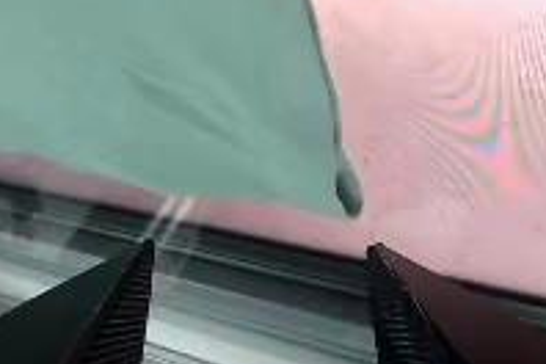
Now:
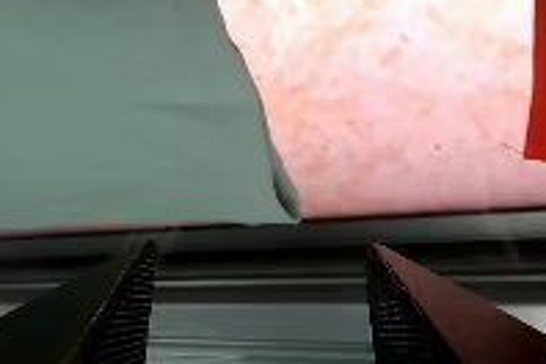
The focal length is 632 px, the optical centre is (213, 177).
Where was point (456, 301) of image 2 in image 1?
on the gripper
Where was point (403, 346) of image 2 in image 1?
on the gripper
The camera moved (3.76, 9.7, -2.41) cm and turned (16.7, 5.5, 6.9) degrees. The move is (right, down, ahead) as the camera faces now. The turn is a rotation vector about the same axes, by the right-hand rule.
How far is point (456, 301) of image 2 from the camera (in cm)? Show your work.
Match in image 1: it moves with the camera, so can't triangulate
Estimated depth ≈ 12.4 cm
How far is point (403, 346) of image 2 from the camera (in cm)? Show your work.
Match in image 1: it moves with the camera, so can't triangulate
Estimated depth ≈ 14.0 cm
